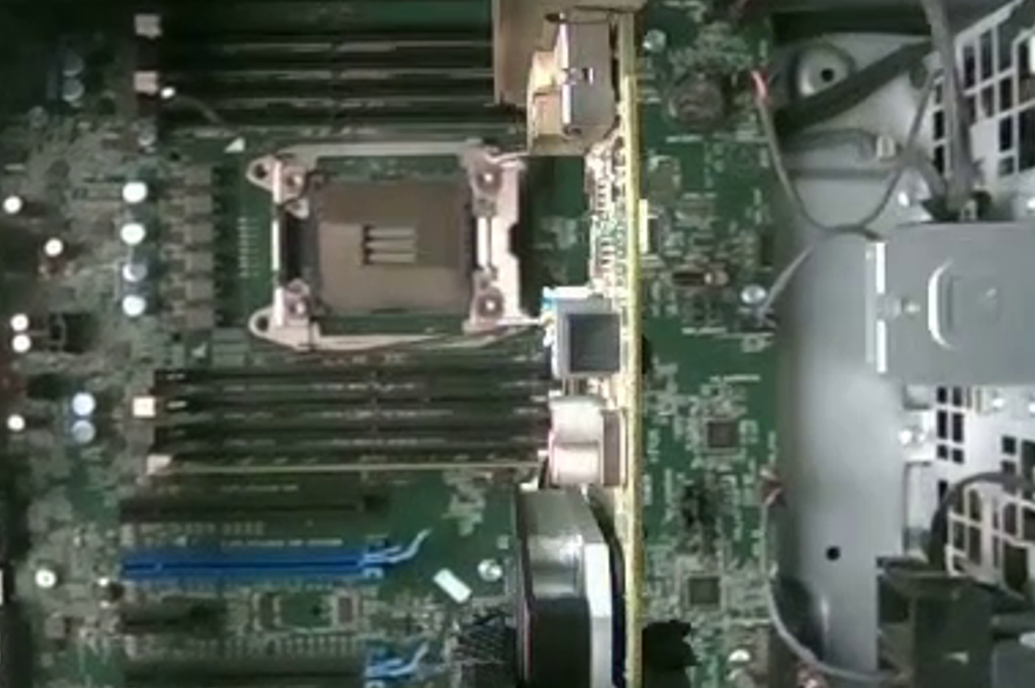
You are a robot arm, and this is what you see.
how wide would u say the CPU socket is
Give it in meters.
approx. 0.087 meters
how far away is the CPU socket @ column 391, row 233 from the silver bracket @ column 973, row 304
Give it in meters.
approx. 0.200 meters
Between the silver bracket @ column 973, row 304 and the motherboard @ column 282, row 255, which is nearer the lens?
the silver bracket
